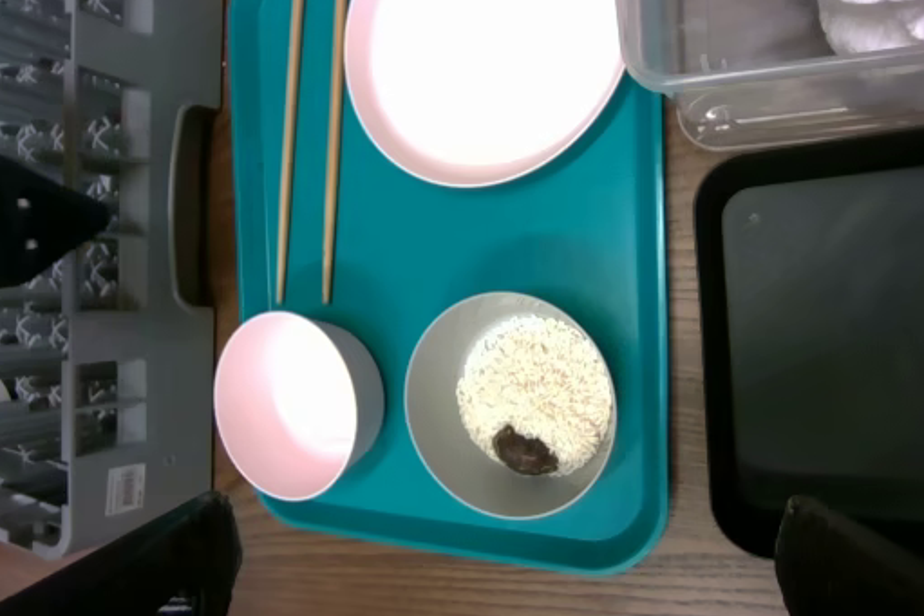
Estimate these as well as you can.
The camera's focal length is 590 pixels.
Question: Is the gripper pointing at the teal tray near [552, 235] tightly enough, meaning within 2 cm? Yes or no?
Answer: no

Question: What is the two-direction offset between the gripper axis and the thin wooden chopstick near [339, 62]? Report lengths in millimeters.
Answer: 114 mm left, 61 mm up

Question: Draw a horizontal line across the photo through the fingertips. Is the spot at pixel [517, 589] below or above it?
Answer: below

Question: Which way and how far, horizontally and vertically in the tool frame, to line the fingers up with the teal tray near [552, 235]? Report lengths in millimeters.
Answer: 26 mm right, 30 mm down

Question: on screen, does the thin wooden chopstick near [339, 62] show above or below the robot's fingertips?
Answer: above

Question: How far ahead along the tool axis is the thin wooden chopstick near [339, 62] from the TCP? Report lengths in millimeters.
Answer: 356 mm

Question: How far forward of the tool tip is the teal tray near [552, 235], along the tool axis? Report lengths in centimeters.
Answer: 25.6 cm

